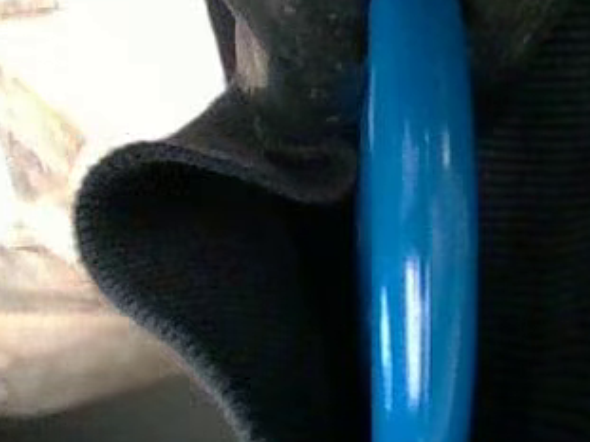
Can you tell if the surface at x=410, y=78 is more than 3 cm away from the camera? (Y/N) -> Y
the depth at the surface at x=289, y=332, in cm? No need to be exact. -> It's about 9 cm away.
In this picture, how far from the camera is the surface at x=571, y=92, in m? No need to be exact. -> It's about 0.08 m away.
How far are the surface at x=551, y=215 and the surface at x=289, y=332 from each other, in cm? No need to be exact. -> The distance is about 3 cm.
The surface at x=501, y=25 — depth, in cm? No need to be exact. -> Approximately 6 cm.
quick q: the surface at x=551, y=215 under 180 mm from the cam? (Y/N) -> Y
